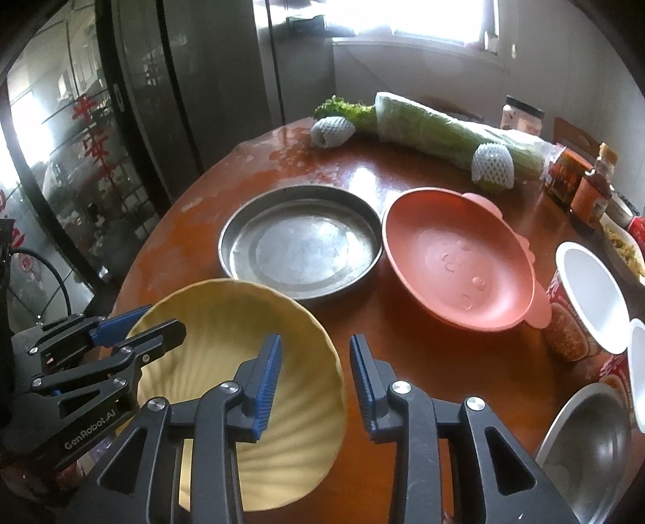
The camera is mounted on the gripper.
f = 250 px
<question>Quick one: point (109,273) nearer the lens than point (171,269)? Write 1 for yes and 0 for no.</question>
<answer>0</answer>
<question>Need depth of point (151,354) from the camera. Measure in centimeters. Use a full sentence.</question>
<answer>The depth at point (151,354) is 11.4 cm.</answer>
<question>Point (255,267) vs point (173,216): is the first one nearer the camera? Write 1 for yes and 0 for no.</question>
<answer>1</answer>
